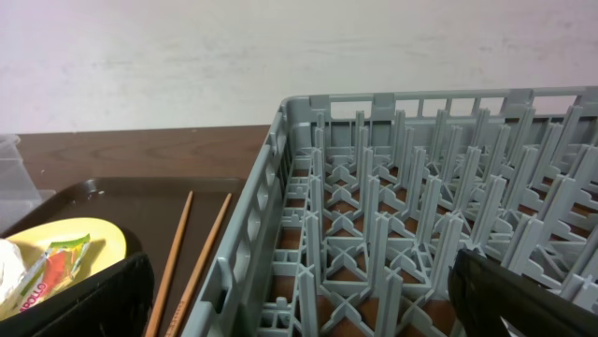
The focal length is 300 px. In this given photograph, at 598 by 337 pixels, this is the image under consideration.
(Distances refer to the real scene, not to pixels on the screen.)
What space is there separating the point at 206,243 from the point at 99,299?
0.273 meters

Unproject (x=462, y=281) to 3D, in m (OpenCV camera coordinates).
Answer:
(0.049, 0.034, 0.089)

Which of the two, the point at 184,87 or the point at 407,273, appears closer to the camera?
the point at 407,273

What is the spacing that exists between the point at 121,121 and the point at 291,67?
378 mm

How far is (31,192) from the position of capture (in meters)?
0.416

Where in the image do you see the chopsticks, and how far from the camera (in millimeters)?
(172, 253), 323 millimeters

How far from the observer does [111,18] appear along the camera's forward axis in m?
0.532

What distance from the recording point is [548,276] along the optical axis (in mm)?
265

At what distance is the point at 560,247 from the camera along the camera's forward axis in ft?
0.944

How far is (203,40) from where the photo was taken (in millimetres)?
537

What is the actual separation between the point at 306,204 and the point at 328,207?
2.8cm

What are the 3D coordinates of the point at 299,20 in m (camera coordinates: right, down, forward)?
(0.005, -0.245, 0.505)

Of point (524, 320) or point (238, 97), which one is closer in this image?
point (524, 320)

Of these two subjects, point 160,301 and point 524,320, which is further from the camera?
point 160,301

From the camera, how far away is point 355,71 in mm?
538

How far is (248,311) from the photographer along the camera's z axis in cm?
22.1

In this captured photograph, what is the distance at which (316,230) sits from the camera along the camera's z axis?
0.236m

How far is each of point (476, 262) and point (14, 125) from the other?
0.900m
